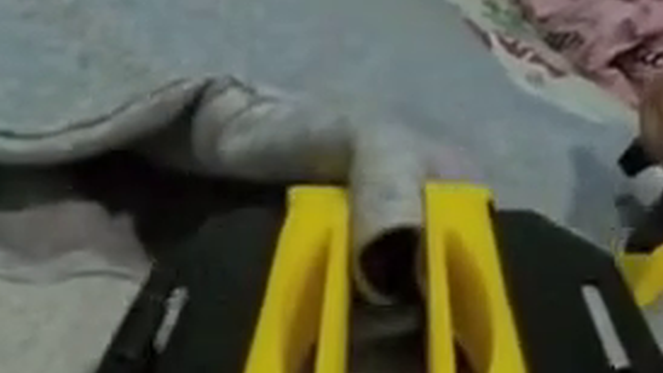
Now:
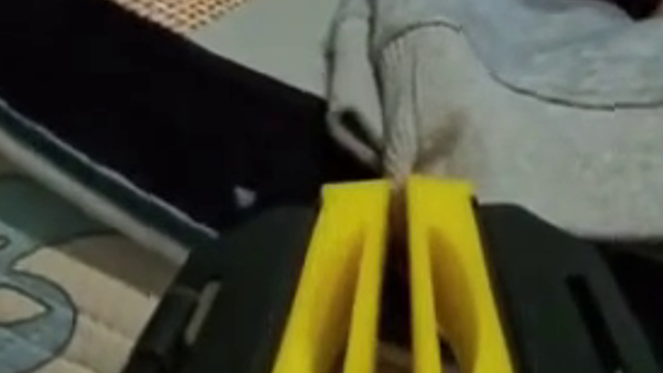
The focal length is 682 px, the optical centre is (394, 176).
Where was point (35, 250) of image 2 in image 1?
out of view
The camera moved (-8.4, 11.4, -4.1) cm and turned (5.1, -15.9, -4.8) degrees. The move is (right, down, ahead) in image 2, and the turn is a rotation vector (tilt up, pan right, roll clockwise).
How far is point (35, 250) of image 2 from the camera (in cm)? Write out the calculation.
Match in image 1: out of view, so can't triangulate
Estimated depth ~ 21.9 cm
